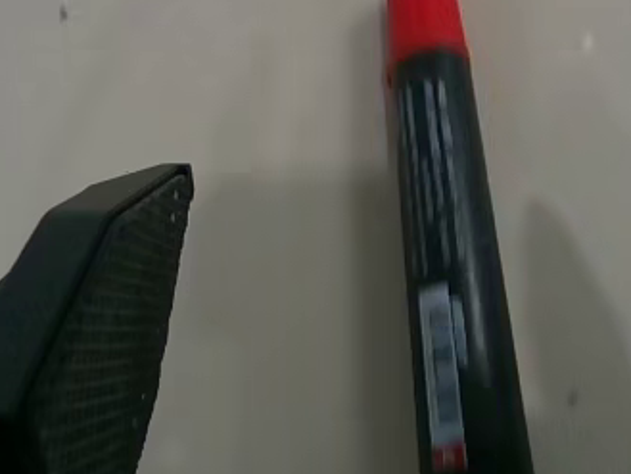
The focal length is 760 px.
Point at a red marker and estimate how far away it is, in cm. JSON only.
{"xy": [474, 453], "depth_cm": 11.0}
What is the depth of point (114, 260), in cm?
7.3
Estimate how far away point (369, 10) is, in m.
0.18
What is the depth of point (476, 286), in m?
0.12
